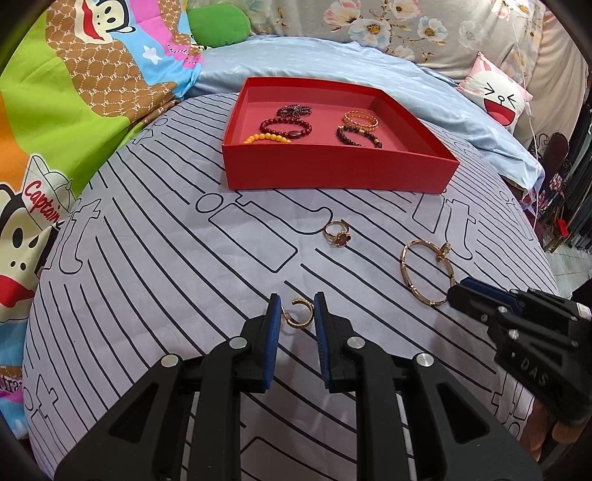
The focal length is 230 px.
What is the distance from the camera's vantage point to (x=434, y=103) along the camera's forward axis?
41.8 cm

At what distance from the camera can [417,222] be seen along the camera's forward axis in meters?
0.200

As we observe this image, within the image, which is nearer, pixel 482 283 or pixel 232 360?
pixel 232 360

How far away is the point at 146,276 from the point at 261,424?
0.131 m

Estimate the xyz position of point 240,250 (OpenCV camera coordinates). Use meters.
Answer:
(-0.042, 0.007, 0.168)

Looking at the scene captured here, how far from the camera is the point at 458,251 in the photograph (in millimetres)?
184

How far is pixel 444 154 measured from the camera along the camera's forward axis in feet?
0.692

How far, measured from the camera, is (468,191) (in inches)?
9.77

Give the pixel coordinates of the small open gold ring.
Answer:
(300, 315)

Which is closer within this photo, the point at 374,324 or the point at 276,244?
the point at 374,324

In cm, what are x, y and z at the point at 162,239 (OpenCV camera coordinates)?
(-11.1, -0.1, 16.6)

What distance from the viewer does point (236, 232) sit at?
17.7 cm

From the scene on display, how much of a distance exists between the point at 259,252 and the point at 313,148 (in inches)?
3.63

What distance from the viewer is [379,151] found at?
0.582ft

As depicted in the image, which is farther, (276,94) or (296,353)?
(276,94)

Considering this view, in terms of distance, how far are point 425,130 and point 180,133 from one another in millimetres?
334

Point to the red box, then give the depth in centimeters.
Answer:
(333, 174), 19.8 centimeters

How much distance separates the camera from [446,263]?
0.577 feet

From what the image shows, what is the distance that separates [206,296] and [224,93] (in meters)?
0.408
